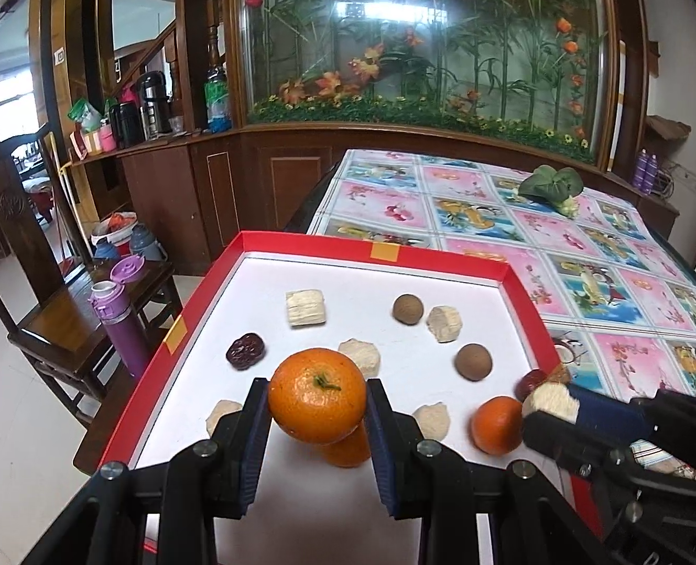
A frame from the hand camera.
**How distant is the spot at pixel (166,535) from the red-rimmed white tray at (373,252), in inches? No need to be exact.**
I'd say 11 inches.

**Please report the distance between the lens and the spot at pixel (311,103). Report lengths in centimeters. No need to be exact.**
It's 125 centimeters away.

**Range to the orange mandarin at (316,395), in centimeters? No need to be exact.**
It's roughly 10 centimeters from the lens.

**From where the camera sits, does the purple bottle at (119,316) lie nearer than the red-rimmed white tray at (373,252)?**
no

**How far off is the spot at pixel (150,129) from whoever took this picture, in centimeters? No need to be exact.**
Roughly 129 centimeters.

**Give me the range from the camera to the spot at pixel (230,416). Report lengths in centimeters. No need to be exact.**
It's roughly 9 centimeters from the lens.

